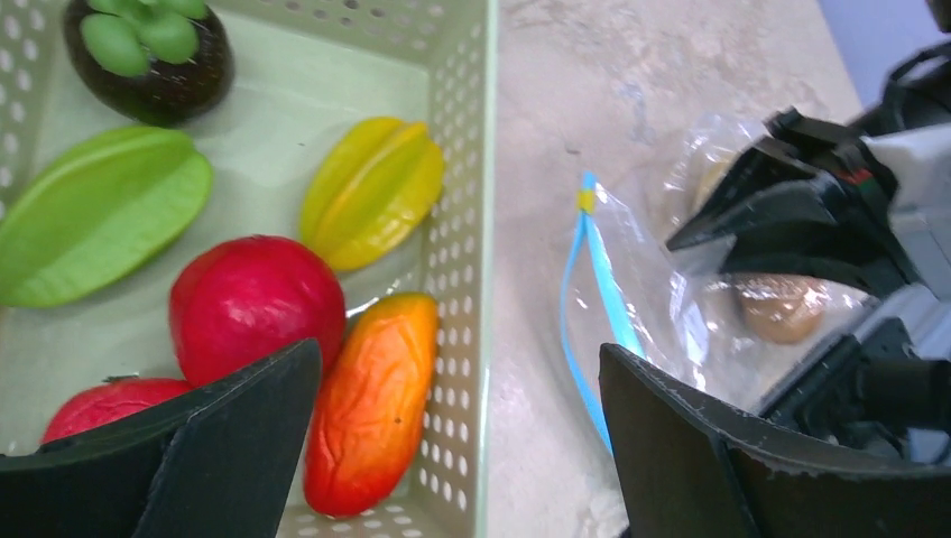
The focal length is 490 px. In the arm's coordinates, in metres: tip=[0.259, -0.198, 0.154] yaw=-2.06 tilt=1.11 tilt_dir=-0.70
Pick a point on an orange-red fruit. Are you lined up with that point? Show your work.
Orange-red fruit: at (365, 437)
Going straight down, the gripper lands at: (387, 361)
Error right in the image ≈ -0.008 m
Error up in the image ≈ -0.035 m
Image right, in the arm's axes = (cos(yaw), sin(yaw)) = (cos(-2.06), sin(-2.06)) = (-0.470, -0.883)
Image up, in the arm's axes = (-sin(yaw), cos(yaw)) = (0.883, -0.470)
Move = error right × image right + error up × image up = -0.008 × (-0.470, -0.883) + (-0.035) × (0.883, -0.470) = (-0.027, 0.024) m
New position = tip + move = (0.259, -0.198) + (-0.027, 0.024) = (0.232, -0.174) m
Length of the move = √((-0.027)² + 0.024²) = 0.036 m
Lined up (within 0.02 m)? 0.036 ≥ 0.02, so no
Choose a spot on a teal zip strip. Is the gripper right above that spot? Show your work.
Teal zip strip: at (585, 229)
Going straight down, the gripper lands at: (387, 361)
Error right in the image ≈ 0.115 m
Error up in the image ≈ 0.080 m
Image right, in the arm's axes = (cos(yaw), sin(yaw)) = (cos(-2.06), sin(-2.06)) = (-0.470, -0.883)
Image up, in the arm's axes = (-sin(yaw), cos(yaw)) = (0.883, -0.470)
Move = error right × image right + error up × image up = 0.115 × (-0.470, -0.883) + 0.080 × (0.883, -0.470) = (0.017, -0.139) m
New position = tip + move = (0.259, -0.198) + (0.017, -0.139) = (0.276, -0.337) m
Length of the move = √(0.017² + (-0.139)²) = 0.140 m
Lined up (within 0.02 m)? 0.140 ≥ 0.02, so no
